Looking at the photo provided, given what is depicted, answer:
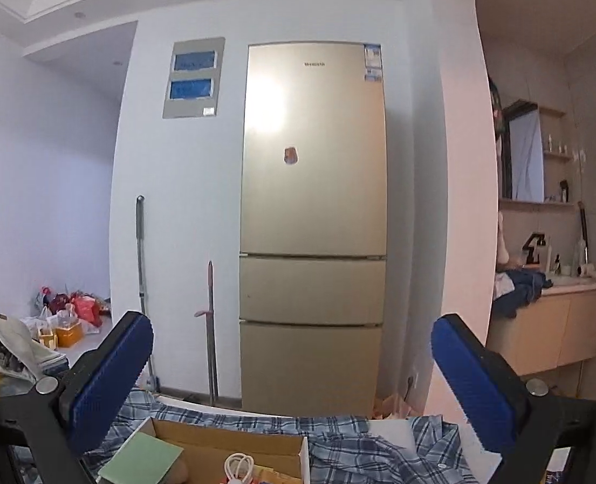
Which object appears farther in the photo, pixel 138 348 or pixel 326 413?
pixel 326 413

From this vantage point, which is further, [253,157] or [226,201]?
[226,201]

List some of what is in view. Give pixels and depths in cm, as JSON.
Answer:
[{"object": "plaid shirt", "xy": [376, 478], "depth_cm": 35.3}, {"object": "white table", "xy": [391, 426], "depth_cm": 50.7}]

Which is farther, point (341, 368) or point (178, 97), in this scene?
point (178, 97)

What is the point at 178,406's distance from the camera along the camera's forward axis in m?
0.53

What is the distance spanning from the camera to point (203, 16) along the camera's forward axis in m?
1.64

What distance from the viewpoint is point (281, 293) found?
1.17 m

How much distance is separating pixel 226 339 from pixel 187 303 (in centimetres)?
28.6

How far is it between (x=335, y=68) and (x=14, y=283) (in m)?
2.95

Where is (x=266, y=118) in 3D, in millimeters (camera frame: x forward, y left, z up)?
(1141, 115, 446)

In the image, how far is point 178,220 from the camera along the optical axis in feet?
5.59

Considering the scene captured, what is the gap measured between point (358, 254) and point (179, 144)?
1.17 m

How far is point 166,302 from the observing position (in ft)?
5.68

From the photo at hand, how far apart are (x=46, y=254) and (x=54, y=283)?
12.10 inches

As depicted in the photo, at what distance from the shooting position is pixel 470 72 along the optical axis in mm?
1146

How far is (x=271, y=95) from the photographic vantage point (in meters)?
1.14

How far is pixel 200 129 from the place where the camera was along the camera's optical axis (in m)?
1.67

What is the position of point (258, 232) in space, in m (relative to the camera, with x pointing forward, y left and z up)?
(1.164, 0.140, 0.035)
